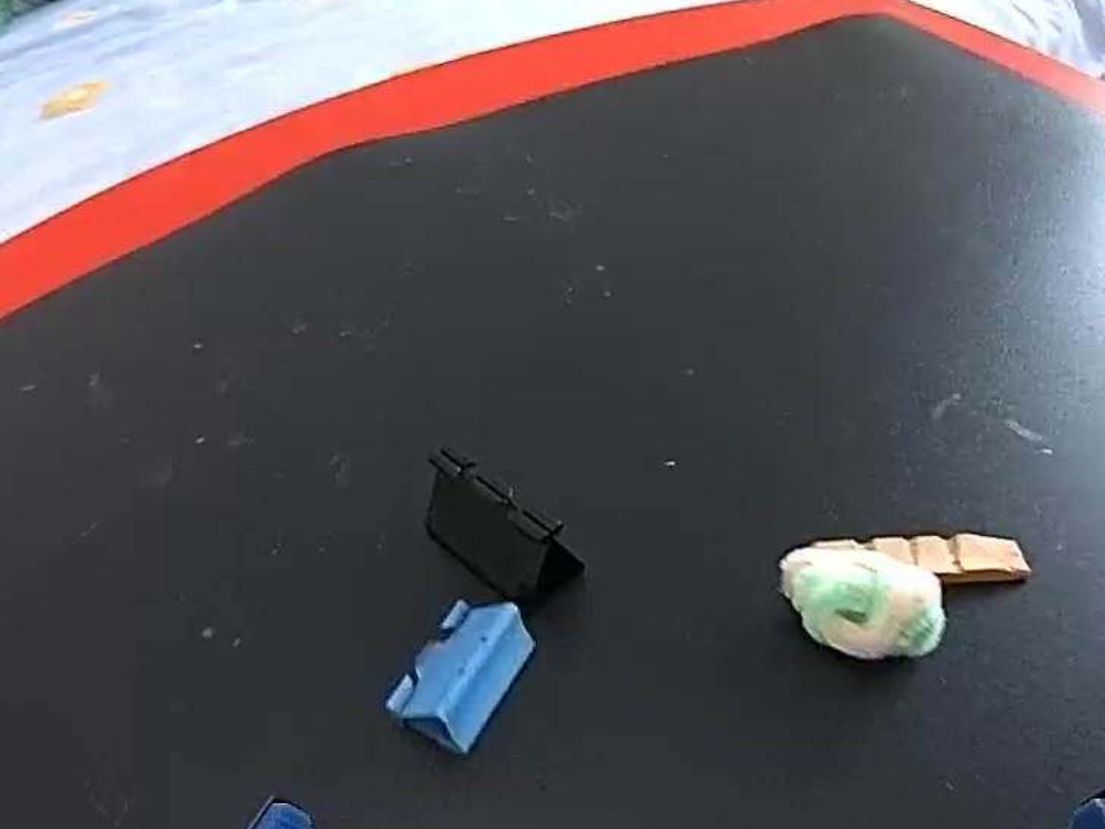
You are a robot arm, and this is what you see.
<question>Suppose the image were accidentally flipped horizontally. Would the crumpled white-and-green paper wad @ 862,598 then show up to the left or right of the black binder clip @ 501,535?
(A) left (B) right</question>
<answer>(A) left</answer>
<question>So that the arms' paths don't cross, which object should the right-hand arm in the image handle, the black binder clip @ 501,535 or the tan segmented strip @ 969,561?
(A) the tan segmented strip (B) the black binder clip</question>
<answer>(A) the tan segmented strip</answer>
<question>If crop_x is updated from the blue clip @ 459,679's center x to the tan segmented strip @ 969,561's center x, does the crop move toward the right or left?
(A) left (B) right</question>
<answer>(B) right</answer>
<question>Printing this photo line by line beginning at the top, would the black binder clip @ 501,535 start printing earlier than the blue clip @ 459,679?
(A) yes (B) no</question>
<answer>(A) yes</answer>
